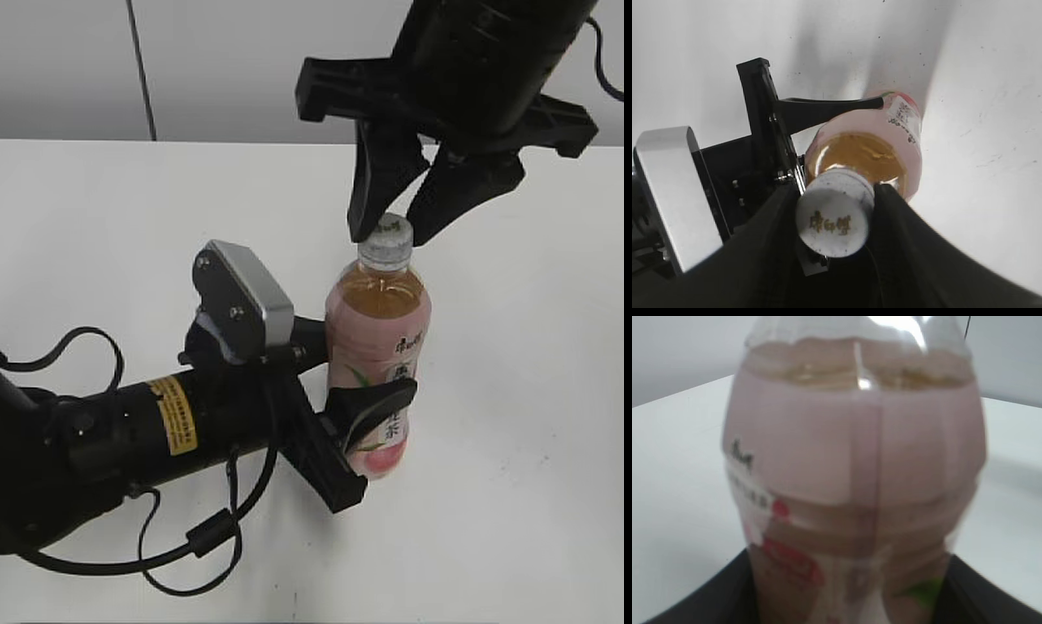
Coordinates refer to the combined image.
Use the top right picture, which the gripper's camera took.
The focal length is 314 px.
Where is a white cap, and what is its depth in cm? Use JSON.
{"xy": [833, 221], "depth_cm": 10.7}
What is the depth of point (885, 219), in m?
0.097
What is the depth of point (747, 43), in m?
0.339
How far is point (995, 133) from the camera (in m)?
0.290
